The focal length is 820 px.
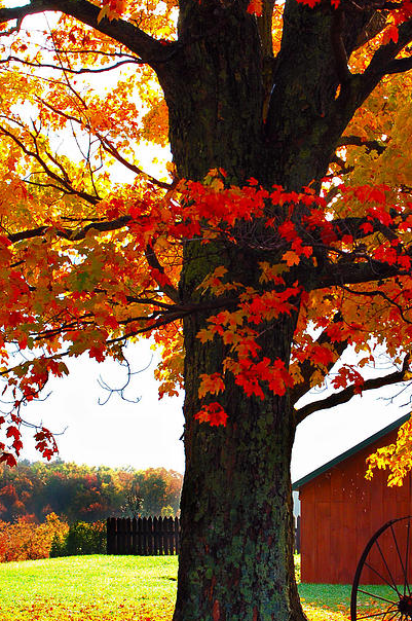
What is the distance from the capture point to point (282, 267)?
28.1ft

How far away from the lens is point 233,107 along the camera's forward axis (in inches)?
371

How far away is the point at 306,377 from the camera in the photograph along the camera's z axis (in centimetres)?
1388

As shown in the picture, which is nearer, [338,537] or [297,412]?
[297,412]

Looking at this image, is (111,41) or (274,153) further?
(111,41)

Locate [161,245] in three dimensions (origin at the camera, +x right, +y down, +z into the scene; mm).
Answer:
(-512, -759, 9556)

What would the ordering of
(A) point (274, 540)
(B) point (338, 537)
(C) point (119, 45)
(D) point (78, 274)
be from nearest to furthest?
(D) point (78, 274) → (A) point (274, 540) → (C) point (119, 45) → (B) point (338, 537)

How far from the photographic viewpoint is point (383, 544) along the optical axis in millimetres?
24621

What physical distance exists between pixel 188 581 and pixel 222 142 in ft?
16.0

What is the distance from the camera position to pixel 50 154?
43.5ft

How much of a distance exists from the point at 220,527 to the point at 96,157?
7.86m

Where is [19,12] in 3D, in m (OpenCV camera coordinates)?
(-1.99, -3.17, 8.80)

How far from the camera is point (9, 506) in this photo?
62683mm

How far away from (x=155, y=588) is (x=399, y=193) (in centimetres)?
1280

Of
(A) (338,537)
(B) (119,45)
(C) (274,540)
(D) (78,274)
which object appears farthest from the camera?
(A) (338,537)

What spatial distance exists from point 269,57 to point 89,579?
16.1m

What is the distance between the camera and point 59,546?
3488cm

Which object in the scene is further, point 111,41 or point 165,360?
point 165,360

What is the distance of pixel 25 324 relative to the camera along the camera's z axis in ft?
24.7

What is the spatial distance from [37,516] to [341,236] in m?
58.0

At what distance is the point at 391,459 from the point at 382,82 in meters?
8.59

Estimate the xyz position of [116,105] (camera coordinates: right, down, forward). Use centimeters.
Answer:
(-169, -389, 1559)

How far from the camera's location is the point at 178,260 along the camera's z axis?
1321cm
